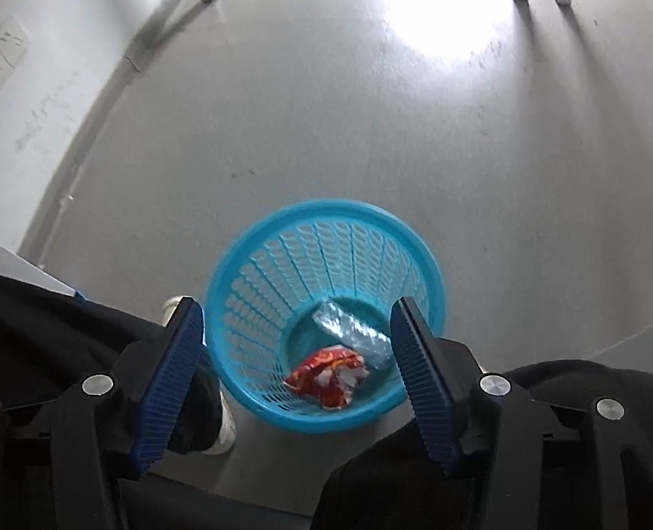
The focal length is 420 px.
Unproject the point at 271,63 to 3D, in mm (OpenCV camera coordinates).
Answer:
(-136, -510, 967)

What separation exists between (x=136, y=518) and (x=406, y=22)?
115.7 centimetres

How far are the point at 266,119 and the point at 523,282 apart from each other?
64.2cm

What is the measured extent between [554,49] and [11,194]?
137.1cm

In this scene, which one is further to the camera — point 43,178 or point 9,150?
point 43,178

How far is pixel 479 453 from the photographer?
0.229 feet

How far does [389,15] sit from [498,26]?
0.308 meters

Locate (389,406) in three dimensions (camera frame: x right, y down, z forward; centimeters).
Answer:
(6.4, 14.5, 40.4)

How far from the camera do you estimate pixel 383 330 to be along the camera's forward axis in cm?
69.1

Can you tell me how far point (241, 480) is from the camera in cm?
60.9

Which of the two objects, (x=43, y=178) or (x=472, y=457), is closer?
(x=472, y=457)

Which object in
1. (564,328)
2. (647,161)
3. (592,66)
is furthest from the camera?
(592,66)

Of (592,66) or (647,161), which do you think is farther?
(592,66)

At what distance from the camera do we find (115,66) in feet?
3.128

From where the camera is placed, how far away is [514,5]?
0.951 metres

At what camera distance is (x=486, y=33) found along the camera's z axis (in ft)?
3.005

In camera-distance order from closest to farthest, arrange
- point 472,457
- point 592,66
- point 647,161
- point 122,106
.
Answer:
point 472,457
point 647,161
point 592,66
point 122,106

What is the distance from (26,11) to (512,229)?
3.633ft

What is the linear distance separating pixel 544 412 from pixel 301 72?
100.1 centimetres

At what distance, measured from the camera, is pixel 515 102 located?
82.3 centimetres

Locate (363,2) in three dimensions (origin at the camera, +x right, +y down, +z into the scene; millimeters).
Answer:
(119, -745, 1024)

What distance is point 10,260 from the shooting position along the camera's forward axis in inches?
22.95

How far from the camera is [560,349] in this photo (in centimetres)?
62.1
